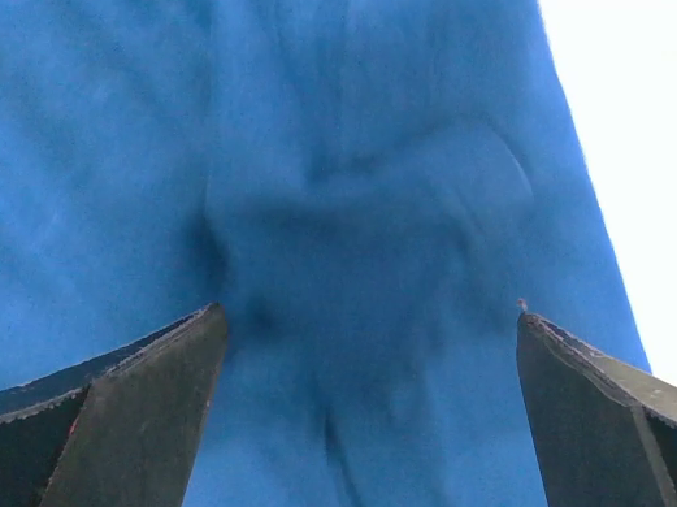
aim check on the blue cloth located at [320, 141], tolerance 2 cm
No
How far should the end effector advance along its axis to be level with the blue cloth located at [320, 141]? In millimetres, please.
Around 47 mm forward.
